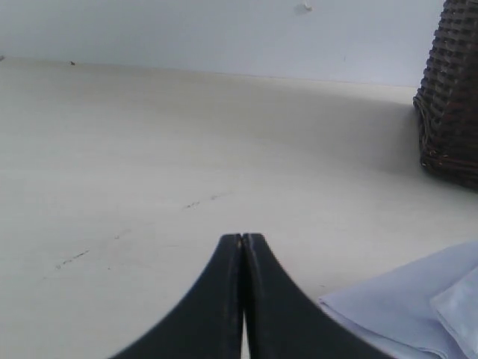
1. what's the forward distance to the basket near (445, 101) from the fingertips along the gripper's pointing direction
Measure in meters. Format: JSON
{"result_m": 0.326}
2. Can you see if the basket is left of the fingertips? Format: JSON
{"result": false}
